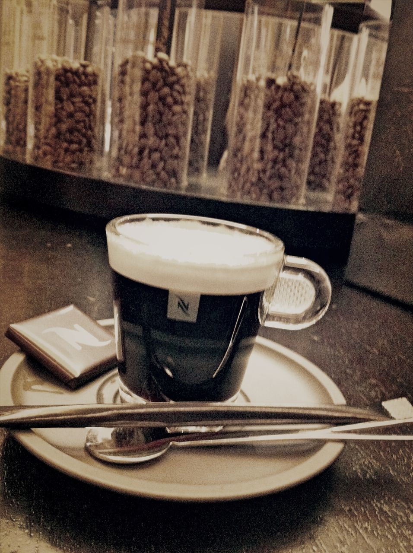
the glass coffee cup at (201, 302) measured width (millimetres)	87
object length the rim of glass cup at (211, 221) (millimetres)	79
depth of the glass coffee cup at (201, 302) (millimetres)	328
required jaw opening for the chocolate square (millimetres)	31
